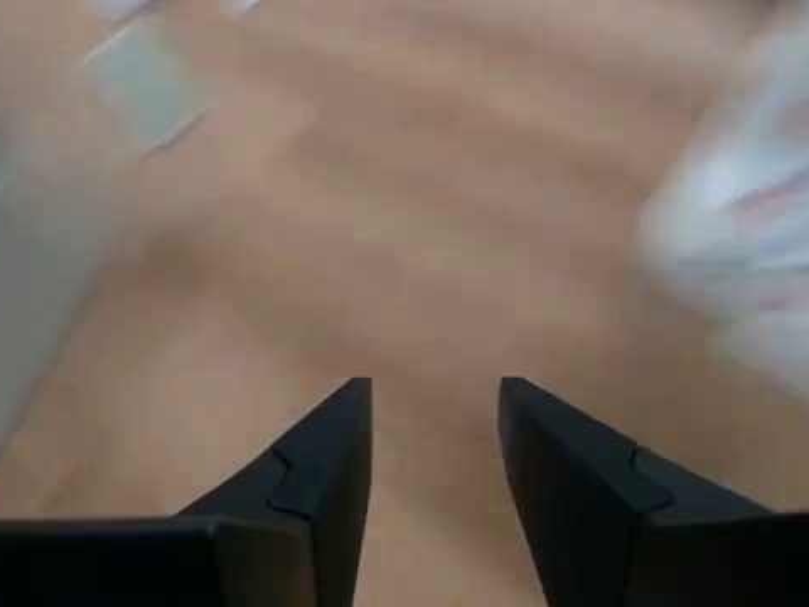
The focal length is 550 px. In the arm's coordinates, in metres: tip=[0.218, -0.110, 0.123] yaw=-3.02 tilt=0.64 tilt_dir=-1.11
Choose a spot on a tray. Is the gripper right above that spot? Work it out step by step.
Tray: pixel (794, 253)
Going straight down, the gripper lands at: (489, 417)
Gap right in the picture ≈ 0.128 m
Gap up in the picture ≈ 0.066 m
Picture right, in the arm's axes = (cos(yaw), sin(yaw)) = (cos(-3.02), sin(-3.02)) = (-0.993, -0.121)
Picture up, in the arm's axes = (-sin(yaw), cos(yaw)) = (0.121, -0.993)
Move = gap right × picture right + gap up × picture up = 0.128 × (-0.993, -0.121) + 0.066 × (0.121, -0.993) = (-0.119, -0.081) m
Target = tip + move = (0.218, -0.110) + (-0.119, -0.081) = (0.099, -0.191) m
Length of the move = √((-0.119)² + (-0.081)²) = 0.144 m
Lined up (within 0.02 m)? 0.144 ≥ 0.02, so no
